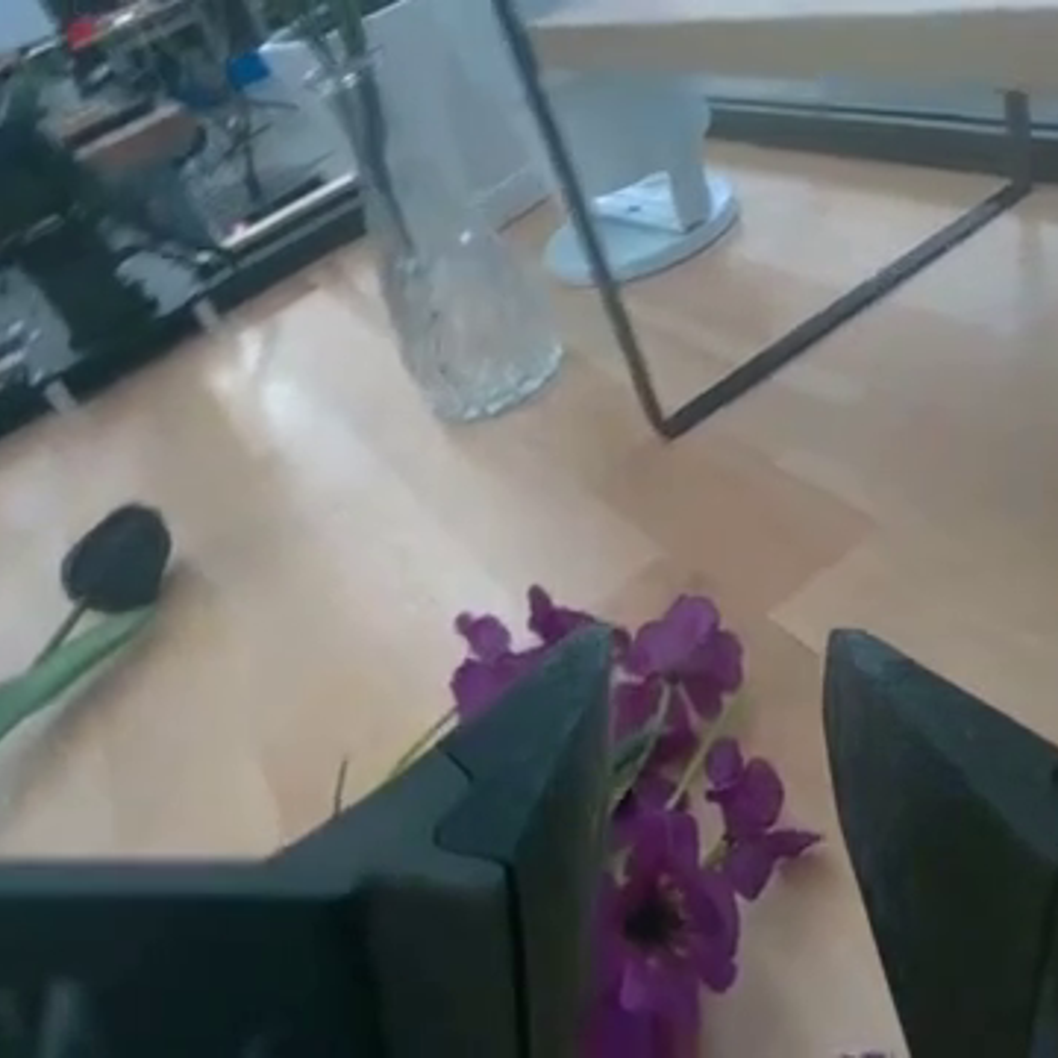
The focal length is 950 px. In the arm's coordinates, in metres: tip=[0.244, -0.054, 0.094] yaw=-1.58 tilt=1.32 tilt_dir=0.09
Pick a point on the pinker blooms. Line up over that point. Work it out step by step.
Pinker blooms: at (662, 853)
Where the gripper would land: below the image
Error right in the image: about -0.022 m
Error up in the image: about 0.013 m
Image right, in the arm's axes = (cos(yaw), sin(yaw)) = (cos(-1.58), sin(-1.58)) = (-0.009, -1.000)
Image up, in the arm's axes = (-sin(yaw), cos(yaw)) = (1.000, -0.009)
Move = error right * image right + error up * image up = -0.022 * (-0.009, -1.000) + 0.013 * (1.000, -0.009) = (0.013, 0.022) m
New position = tip + move = (0.244, -0.054) + (0.013, 0.022) = (0.257, -0.032) m
Length of the move = sqrt(0.013^2 + 0.022^2) = 0.026 m
Already lined up (within 0.02 m)? 0.026 >= 0.02, so no
